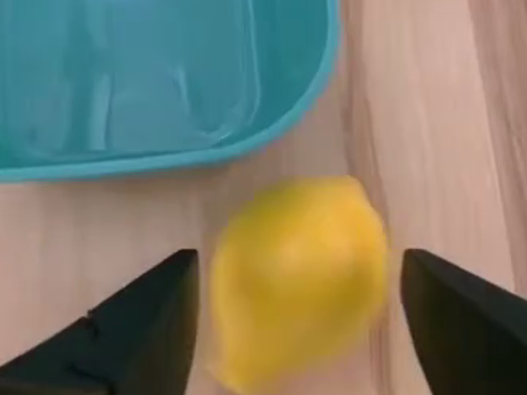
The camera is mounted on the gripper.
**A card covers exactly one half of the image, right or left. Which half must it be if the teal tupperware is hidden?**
Left

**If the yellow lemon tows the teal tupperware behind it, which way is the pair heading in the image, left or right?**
Right

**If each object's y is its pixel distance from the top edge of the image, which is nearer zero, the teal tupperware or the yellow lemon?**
The teal tupperware

